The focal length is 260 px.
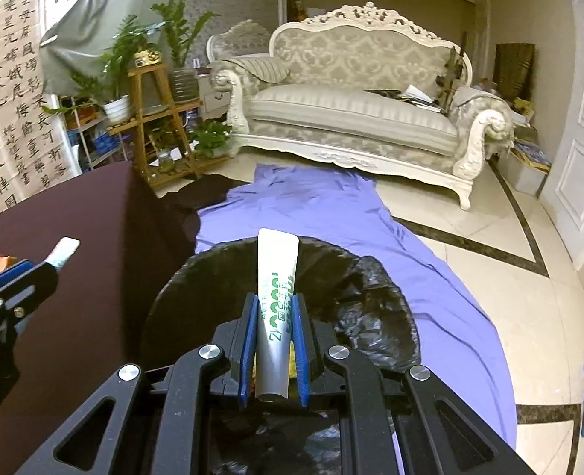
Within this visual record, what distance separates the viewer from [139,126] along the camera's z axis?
1127 millimetres

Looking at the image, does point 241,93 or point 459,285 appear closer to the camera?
point 459,285

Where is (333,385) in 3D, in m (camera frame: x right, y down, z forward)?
(0.013, 0.043, 0.068)

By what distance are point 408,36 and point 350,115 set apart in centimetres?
101.6

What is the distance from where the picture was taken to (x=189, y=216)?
1.249 m

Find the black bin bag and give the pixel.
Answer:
(360, 303)

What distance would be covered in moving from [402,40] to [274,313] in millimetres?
2143

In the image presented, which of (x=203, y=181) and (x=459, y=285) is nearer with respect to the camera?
(x=459, y=285)

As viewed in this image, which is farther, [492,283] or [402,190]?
[402,190]

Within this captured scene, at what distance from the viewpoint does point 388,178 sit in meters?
1.536

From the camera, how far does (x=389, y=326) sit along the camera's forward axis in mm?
247

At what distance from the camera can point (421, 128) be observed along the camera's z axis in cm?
117.4

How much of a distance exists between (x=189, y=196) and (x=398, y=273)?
1.137 m

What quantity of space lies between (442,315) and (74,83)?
6.378 ft

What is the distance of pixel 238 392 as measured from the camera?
0.064 m

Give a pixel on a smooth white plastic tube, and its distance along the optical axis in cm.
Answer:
(277, 295), 11.8 cm

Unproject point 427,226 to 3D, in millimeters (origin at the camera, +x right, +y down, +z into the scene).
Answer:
(696, -57, 1225)

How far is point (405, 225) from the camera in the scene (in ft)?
4.019

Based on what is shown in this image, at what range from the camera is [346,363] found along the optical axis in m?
0.074
